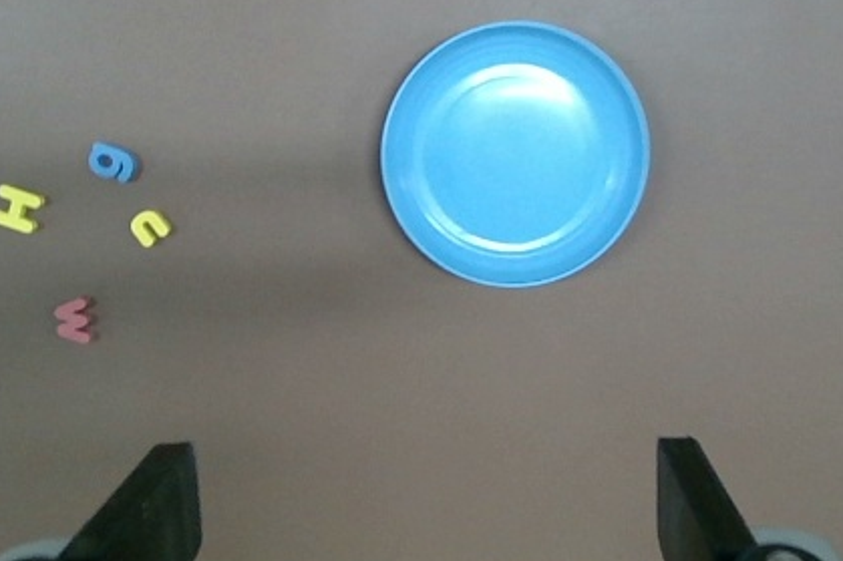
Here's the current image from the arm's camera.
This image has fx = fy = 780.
How far does the blue plate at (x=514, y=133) sit to either side of the jaws?
[A] 4.0 centimeters to the left [B] 4.0 centimeters to the right
=> [B]
In the approach direction, what's the distance between the fingertips and the blue plate?
[A] 173.5 centimeters [B] 86.8 centimeters [C] 43.4 centimeters
=> [C]
Along the gripper's own up/down axis, how far is the blue plate from the gripper's pointing line?
[A] 3.6 centimeters down [B] 3.6 centimeters up
=> [B]
